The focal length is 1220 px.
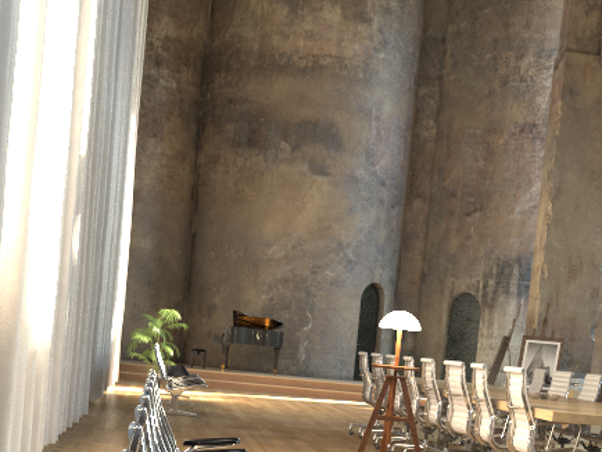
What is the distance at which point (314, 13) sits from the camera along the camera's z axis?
2790cm

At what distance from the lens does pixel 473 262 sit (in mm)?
28410

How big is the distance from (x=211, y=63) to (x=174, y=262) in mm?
4663

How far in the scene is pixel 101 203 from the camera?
43.1ft

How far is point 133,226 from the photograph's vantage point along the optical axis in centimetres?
2735

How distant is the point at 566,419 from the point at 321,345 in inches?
775

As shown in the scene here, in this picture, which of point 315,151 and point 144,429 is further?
point 315,151

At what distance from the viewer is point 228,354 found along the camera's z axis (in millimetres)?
26464

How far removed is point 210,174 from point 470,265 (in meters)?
6.34

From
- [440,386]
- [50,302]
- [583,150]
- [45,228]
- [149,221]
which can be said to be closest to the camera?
[45,228]

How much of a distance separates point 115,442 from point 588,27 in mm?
13939

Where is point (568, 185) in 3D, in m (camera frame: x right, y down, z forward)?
(4.64, -0.69, 21.51)

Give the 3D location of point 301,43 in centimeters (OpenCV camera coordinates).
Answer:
(3, -390, 2784)

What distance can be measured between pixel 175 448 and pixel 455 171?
23698 millimetres

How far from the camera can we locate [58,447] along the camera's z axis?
32.9 feet

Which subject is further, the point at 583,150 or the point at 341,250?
the point at 341,250

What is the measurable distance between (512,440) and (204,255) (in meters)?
20.1

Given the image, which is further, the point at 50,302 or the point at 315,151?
the point at 315,151

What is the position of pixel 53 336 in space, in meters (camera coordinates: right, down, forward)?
(-1.85, 0.83, 9.19)

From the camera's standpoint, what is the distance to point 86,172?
1098 cm

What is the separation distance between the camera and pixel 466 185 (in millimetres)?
28823

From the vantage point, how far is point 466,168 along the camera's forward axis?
28.9 meters

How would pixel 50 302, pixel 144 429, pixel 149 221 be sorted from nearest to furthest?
pixel 144 429 → pixel 50 302 → pixel 149 221
